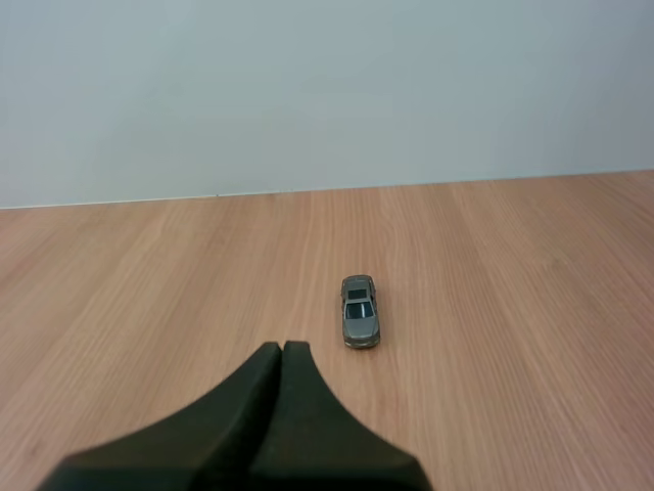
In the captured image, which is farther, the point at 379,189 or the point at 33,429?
the point at 379,189

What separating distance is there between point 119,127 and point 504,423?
47.5 centimetres

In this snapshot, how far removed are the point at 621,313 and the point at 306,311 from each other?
0.758ft

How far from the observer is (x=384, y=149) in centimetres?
45.7

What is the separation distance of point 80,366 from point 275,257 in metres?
0.177

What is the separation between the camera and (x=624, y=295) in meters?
0.297

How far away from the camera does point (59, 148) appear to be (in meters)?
0.469

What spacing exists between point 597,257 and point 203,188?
426 millimetres

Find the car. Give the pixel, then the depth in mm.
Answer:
(359, 310), 285 mm

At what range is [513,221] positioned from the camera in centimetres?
38.8

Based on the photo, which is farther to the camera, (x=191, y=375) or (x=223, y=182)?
(x=223, y=182)

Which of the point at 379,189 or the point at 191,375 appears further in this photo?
the point at 379,189

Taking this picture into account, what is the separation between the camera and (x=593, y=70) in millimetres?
398

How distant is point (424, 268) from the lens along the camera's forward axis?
343mm

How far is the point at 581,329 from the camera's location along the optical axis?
274mm

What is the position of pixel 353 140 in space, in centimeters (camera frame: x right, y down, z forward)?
(2.7, -12.4, 45.2)

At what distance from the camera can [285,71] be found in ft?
1.344

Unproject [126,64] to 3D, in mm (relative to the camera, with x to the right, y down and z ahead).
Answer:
(-212, -193, 409)
